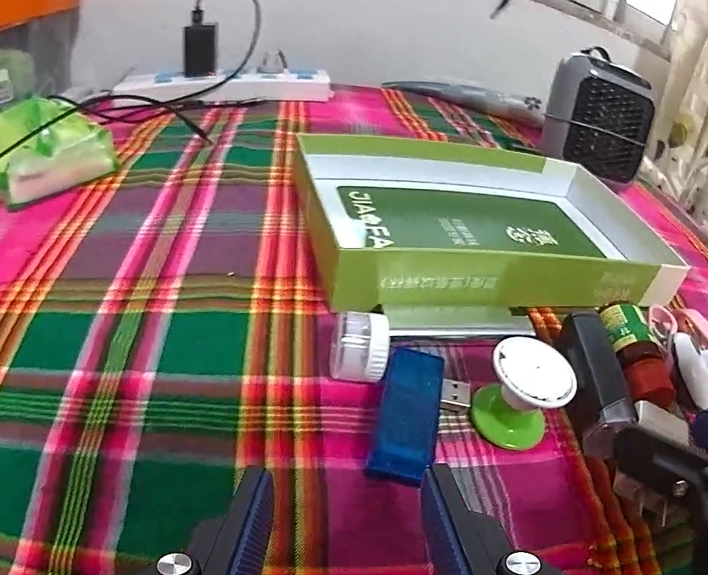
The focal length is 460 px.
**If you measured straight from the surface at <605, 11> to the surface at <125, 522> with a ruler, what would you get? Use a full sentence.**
A straight line from the surface at <605, 11> to the surface at <125, 522> would be 103.5 cm long.

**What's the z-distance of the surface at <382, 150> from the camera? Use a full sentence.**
The depth of the surface at <382, 150> is 31.5 cm.

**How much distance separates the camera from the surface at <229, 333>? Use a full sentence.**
From the look of it, the surface at <229, 333> is 19.2 cm from the camera.

